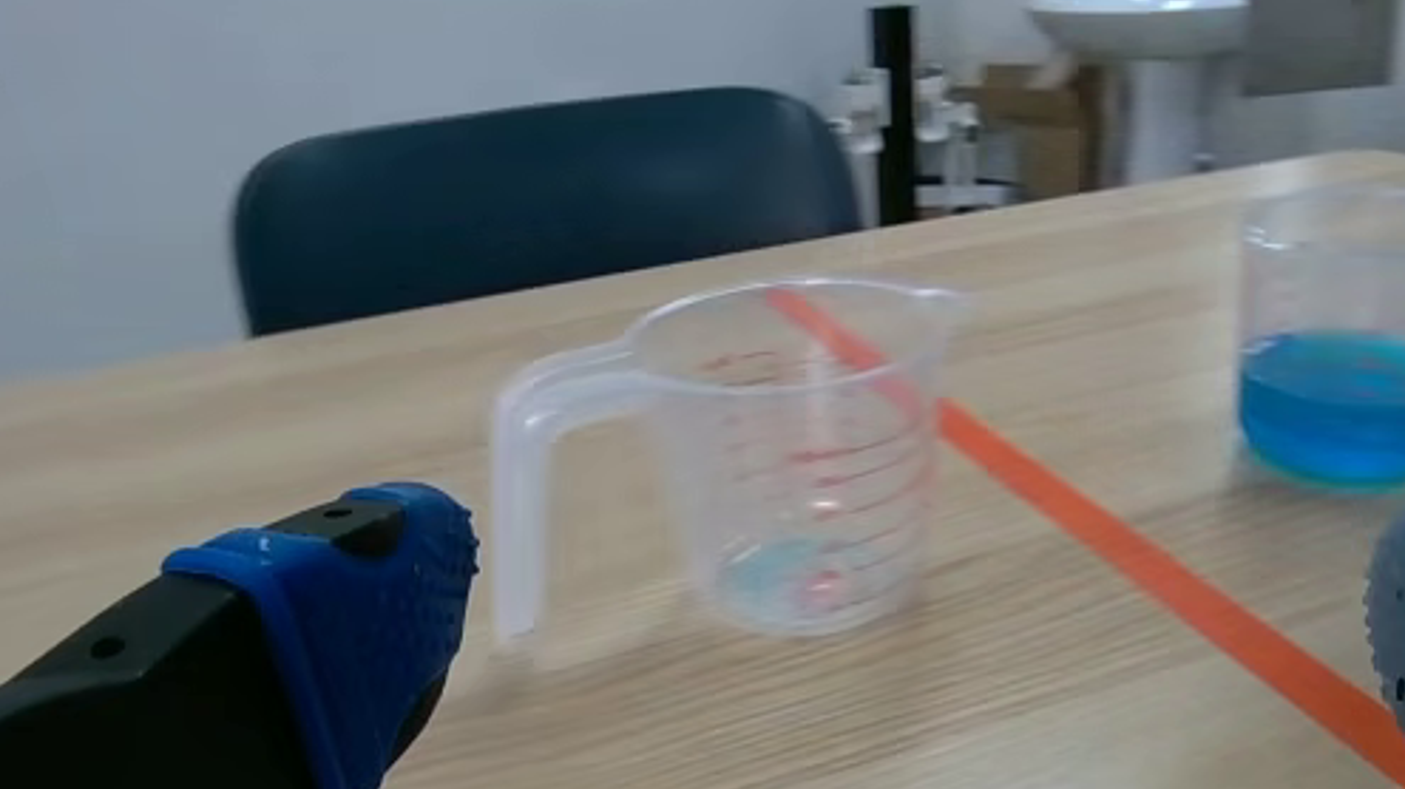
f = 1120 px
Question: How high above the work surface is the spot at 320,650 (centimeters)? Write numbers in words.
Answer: Fourteen centimetres.

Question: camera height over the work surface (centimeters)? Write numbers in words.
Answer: Nineteen centimetres.

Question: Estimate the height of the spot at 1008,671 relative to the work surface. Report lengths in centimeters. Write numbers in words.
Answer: Zero centimetres.

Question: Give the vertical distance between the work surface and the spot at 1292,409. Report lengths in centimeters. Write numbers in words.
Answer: Three centimetres.

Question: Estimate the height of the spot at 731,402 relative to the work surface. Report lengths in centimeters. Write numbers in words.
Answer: Eight centimetres.

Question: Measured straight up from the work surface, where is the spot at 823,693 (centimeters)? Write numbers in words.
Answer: Zero centimetres.

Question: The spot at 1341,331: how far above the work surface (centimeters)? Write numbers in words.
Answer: Six centimetres.

